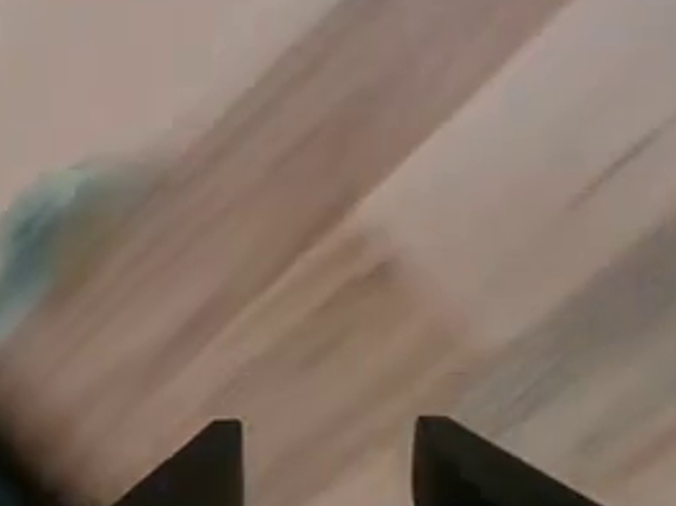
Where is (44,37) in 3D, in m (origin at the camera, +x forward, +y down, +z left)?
(0.189, -0.049, 0.067)

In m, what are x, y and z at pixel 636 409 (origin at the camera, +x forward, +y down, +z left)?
(0.178, 0.033, -0.062)

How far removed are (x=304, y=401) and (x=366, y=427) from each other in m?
0.015

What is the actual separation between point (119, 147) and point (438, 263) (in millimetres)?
77

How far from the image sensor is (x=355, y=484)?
0.190 meters

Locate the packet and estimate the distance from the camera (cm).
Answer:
(37, 255), 19.6 cm

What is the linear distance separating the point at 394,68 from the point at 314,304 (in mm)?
53

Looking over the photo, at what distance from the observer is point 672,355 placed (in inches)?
6.90

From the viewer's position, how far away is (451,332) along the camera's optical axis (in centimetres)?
18.2

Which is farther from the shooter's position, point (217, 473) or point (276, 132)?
point (276, 132)

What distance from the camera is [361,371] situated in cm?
18.6

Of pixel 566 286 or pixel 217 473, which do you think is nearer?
pixel 217 473

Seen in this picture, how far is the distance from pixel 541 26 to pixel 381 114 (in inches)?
1.39

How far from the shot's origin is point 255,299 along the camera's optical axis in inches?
7.41

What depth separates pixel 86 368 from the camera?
0.648 feet

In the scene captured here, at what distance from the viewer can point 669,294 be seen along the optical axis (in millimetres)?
174

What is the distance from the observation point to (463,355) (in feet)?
0.597
